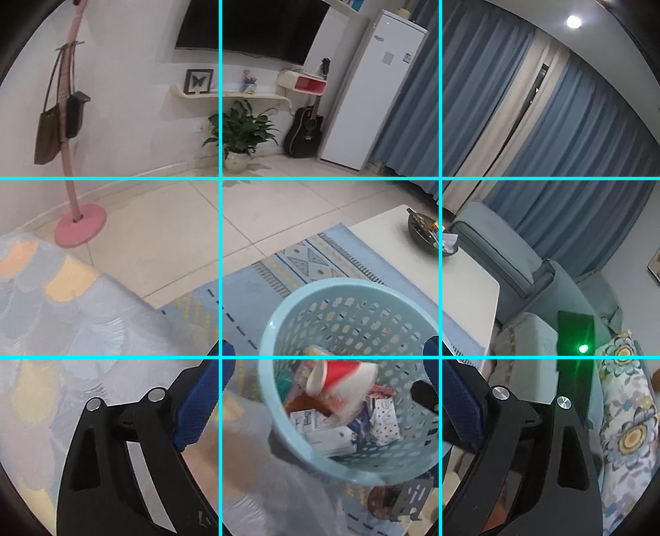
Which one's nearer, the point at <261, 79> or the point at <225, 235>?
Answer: point at <225, 235>
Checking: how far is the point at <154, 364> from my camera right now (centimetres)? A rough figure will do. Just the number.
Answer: 11
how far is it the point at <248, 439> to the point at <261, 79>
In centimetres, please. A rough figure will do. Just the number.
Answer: 203
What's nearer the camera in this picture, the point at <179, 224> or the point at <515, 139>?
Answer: point at <179, 224>
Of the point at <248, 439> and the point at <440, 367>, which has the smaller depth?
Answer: point at <440, 367>
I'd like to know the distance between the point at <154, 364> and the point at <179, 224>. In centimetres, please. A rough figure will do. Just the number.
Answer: 129
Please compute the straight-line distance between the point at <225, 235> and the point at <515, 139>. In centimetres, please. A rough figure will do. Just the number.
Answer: 247
